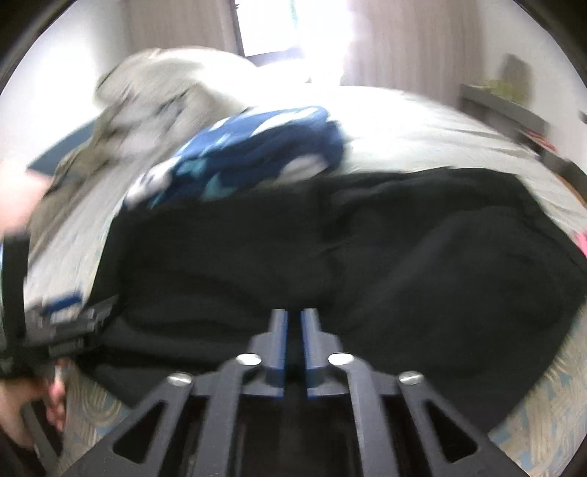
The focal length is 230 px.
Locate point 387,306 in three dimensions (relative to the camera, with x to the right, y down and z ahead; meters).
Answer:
(0.057, 0.030, 0.125)

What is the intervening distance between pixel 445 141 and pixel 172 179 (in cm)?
48.4

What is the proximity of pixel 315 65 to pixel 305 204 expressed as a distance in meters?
2.223

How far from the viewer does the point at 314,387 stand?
69 millimetres

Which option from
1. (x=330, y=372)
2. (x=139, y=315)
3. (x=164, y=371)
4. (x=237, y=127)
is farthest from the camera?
(x=237, y=127)

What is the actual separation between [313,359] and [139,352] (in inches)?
5.21

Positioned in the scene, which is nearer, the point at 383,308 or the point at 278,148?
the point at 383,308

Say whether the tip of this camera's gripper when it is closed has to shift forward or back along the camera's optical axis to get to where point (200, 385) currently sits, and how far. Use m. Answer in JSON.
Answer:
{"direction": "back", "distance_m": 0.065}

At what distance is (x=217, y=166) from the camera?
23.0 cm

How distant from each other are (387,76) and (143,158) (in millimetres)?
1984

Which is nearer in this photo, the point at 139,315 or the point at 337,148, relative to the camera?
the point at 139,315

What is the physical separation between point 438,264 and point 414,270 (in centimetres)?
2.0

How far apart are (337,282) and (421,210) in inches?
3.77

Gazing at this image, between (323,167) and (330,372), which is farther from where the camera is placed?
(323,167)

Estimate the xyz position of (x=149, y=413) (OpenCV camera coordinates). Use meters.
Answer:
(-0.044, 0.048, 0.045)

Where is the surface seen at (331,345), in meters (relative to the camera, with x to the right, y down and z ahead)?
(0.016, 0.037, 0.088)

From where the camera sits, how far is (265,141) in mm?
217

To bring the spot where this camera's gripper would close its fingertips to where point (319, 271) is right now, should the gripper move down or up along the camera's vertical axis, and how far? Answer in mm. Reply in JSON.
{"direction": "up", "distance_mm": 26}

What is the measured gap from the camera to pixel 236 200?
0.193 meters

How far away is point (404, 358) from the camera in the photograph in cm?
10.3

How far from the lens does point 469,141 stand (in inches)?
13.19

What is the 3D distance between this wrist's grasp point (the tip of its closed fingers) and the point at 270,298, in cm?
2.4

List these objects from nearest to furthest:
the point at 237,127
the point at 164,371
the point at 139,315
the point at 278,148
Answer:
the point at 164,371
the point at 139,315
the point at 278,148
the point at 237,127

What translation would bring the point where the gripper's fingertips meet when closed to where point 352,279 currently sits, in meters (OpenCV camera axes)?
(0.038, -0.022, 0.013)

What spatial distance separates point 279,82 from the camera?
1702 mm

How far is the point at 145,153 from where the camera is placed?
23.05 inches

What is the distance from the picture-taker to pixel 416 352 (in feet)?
0.340
